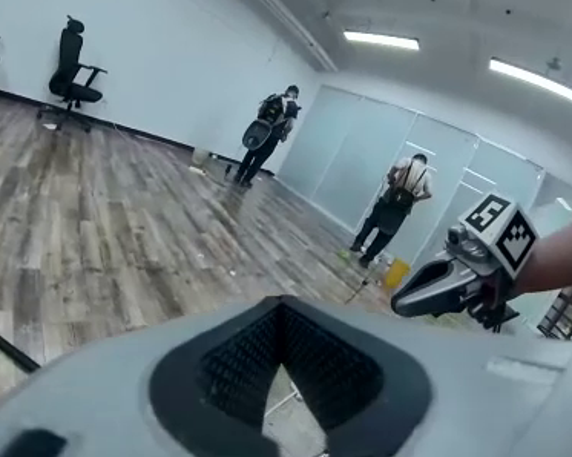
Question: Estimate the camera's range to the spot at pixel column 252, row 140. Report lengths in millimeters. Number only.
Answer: 3045

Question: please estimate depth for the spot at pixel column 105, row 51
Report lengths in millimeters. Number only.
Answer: 1880

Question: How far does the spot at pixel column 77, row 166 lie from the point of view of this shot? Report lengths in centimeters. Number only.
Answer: 140.2

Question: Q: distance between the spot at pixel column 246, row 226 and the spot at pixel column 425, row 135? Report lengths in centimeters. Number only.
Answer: 331.3

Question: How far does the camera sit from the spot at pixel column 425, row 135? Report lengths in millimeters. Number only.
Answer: 3368

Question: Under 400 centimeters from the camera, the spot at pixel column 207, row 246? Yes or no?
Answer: yes

